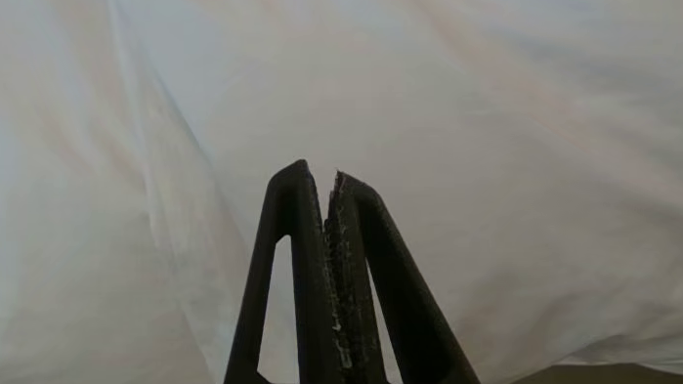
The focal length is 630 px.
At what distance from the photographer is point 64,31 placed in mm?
339

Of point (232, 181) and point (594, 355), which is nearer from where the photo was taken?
point (232, 181)

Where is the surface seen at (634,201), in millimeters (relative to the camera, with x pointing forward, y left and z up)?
(306, -135, -5)

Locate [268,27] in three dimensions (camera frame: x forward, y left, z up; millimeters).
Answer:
(298, 35, 77)

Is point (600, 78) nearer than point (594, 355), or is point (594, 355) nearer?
point (600, 78)

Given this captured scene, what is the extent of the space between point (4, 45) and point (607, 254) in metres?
0.339

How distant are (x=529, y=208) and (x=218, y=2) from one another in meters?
0.176

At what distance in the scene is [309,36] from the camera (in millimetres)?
295

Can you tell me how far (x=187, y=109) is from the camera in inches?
11.99

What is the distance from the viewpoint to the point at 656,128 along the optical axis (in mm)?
298

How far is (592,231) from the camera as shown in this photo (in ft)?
1.005

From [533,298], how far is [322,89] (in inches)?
5.71

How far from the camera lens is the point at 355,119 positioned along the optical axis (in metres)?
0.291

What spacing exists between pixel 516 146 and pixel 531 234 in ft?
0.140

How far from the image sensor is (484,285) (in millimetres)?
310

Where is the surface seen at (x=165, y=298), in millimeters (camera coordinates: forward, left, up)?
(331, 96, -58)

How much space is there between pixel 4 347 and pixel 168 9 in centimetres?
20.7

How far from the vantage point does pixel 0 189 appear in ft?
1.073

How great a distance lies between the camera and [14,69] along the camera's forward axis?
33.8 cm

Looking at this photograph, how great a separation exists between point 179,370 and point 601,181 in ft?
0.805

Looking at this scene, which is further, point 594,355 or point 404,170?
point 594,355
